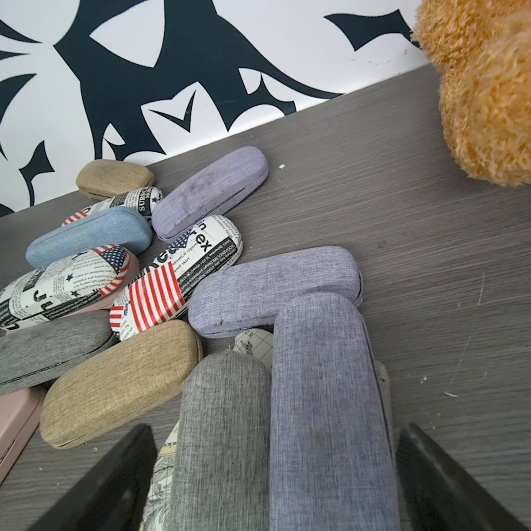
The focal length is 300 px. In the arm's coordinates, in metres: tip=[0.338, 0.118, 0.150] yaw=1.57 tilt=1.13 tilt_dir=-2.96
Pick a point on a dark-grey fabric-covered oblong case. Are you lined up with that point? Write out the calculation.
Dark-grey fabric-covered oblong case: at (31, 356)
Going straight down, the gripper lands at: (331, 461)
Error right in the image ~ -0.277 m
Error up in the image ~ 0.084 m
Image right, in the arm's axes = (cos(yaw), sin(yaw)) = (cos(1.57), sin(1.57)) = (0.001, 1.000)
Image up, in the arm's axes = (-sin(yaw), cos(yaw)) = (-1.000, 0.001)
Move = error right * image right + error up * image up = -0.277 * (0.001, 1.000) + 0.084 * (-1.000, 0.001) = (-0.084, -0.277) m
Target = tip + move = (0.338, 0.118) + (-0.084, -0.277) = (0.254, -0.159) m
Length of the move = sqrt((-0.084)**2 + (-0.277)**2) = 0.289 m
Lined up (within 0.02 m)? 0.289 >= 0.02, so no
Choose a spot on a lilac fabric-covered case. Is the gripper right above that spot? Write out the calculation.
Lilac fabric-covered case: at (211, 192)
Going straight down, the gripper lands at: (331, 461)
Error right in the image ~ -0.122 m
Error up in the image ~ 0.254 m
Image right, in the arm's axes = (cos(yaw), sin(yaw)) = (cos(1.57), sin(1.57)) = (0.001, 1.000)
Image up, in the arm's axes = (-sin(yaw), cos(yaw)) = (-1.000, 0.001)
Move = error right * image right + error up * image up = -0.122 * (0.001, 1.000) + 0.254 * (-1.000, 0.001) = (-0.254, -0.122) m
Target = tip + move = (0.338, 0.118) + (-0.254, -0.122) = (0.084, -0.004) m
Length of the move = sqrt((-0.254)**2 + (-0.122)**2) = 0.282 m
Lined up (within 0.02 m)? 0.282 >= 0.02, so no
